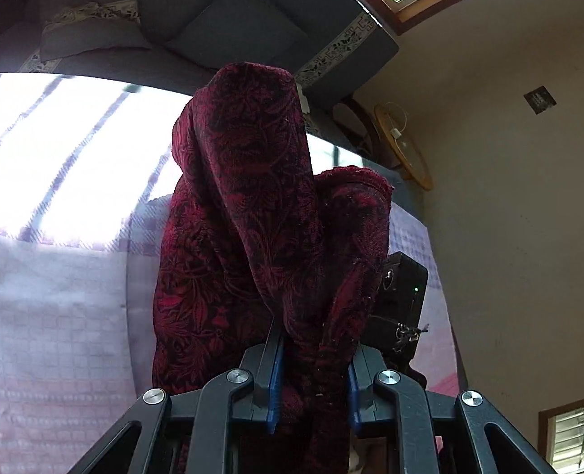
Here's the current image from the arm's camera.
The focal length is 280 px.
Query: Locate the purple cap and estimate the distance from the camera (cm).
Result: I don't see the purple cap anywhere in the frame.
